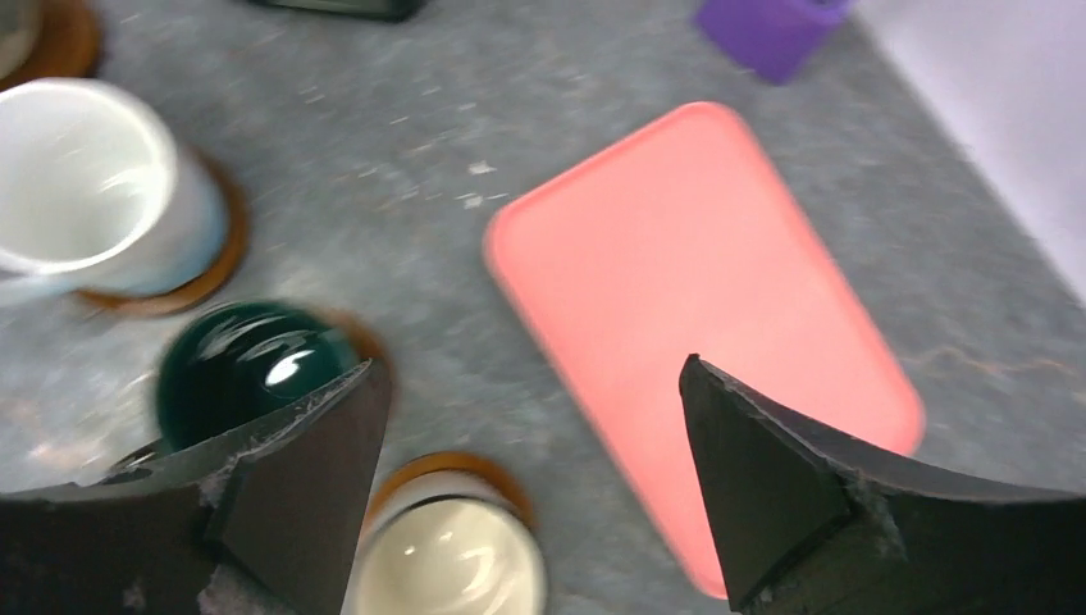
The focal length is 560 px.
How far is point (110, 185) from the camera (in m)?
0.309
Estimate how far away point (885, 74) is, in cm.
47.0
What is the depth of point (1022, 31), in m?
0.409
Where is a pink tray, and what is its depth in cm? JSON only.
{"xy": [657, 259], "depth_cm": 40.0}
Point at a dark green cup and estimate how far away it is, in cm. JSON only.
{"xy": [258, 352], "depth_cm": 28.1}
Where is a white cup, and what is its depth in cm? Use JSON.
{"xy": [110, 199], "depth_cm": 31.8}
